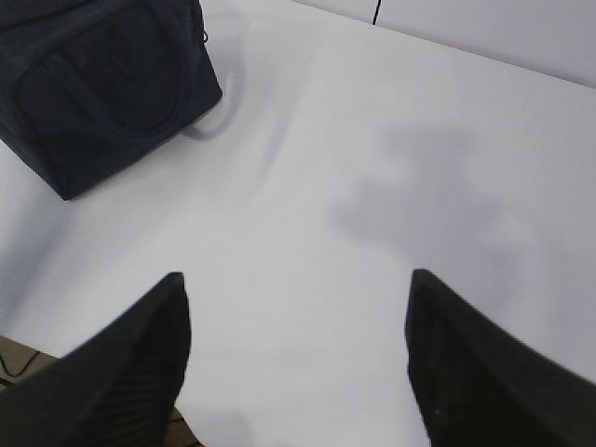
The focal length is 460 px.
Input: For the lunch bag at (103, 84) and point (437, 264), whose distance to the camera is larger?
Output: Point (437, 264).
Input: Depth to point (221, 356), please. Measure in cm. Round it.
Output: Around 45 cm.
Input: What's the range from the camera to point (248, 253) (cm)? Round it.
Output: Around 50 cm.
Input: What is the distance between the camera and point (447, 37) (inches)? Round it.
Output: Around 27 in.
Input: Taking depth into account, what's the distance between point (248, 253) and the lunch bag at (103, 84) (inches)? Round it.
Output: Around 9 in.
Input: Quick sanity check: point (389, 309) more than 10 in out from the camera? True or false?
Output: True.
